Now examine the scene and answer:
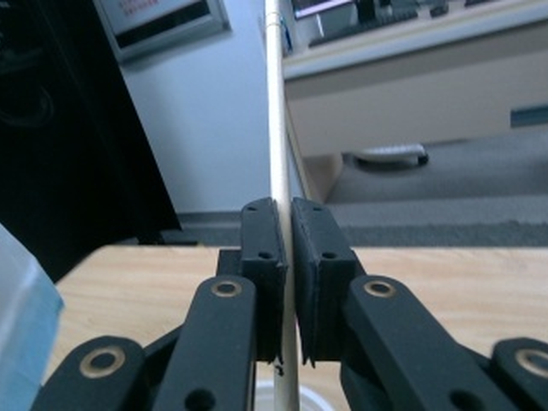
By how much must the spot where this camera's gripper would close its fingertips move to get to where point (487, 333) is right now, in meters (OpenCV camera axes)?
(0.195, 0.112, 0.243)

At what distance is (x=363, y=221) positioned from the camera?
1.68 metres

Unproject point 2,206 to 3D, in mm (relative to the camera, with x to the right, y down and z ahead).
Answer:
(-1034, 4, 1345)

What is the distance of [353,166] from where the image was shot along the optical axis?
7.243 feet

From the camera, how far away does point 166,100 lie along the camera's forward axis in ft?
5.69

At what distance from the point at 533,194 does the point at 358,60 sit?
34.80 inches

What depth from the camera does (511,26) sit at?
1.15m

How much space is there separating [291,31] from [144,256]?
51.33 inches

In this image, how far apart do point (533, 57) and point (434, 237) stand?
2.172 feet

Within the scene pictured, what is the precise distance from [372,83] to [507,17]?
16.84 inches

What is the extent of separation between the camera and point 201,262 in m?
0.60

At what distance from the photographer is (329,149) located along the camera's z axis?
5.271 feet

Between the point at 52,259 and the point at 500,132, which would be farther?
the point at 52,259

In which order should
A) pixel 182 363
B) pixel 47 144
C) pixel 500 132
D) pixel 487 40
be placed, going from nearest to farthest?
pixel 182 363 → pixel 487 40 → pixel 500 132 → pixel 47 144

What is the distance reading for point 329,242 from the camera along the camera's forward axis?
0.08 metres

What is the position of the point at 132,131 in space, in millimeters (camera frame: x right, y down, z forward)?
(-620, -326, 1592)

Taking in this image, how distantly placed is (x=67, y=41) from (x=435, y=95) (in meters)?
1.40

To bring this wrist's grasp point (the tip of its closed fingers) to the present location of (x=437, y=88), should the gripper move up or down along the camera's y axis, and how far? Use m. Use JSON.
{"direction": "up", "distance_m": 0.412}

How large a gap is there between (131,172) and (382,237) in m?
1.16

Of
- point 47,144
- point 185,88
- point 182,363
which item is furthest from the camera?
point 185,88

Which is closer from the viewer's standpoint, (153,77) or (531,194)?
(531,194)

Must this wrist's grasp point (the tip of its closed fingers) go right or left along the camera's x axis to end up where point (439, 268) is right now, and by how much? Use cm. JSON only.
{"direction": "right", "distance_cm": 19.1}

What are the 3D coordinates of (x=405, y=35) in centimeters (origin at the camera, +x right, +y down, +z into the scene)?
(44.1, -57.7, 128.3)

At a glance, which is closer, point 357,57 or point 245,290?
point 245,290

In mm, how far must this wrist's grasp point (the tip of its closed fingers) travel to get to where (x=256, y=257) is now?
36

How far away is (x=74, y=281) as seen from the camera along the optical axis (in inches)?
25.79

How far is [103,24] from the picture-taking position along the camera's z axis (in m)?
1.41
